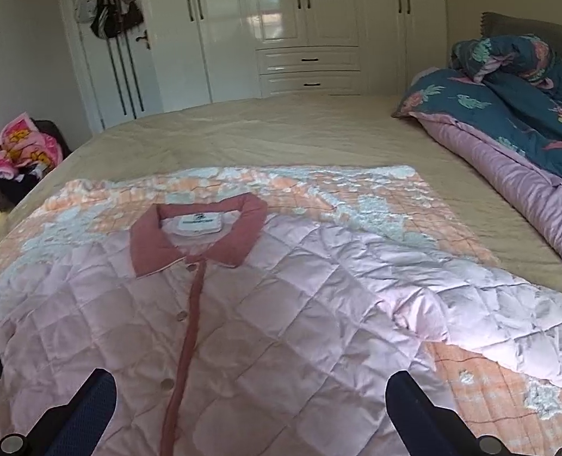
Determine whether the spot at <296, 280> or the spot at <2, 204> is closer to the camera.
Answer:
The spot at <296, 280>
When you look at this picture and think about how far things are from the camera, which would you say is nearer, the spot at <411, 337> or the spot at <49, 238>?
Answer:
The spot at <411, 337>
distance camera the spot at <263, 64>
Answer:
2441 millimeters
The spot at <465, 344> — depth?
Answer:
303 millimeters
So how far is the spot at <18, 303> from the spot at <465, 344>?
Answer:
624 millimeters
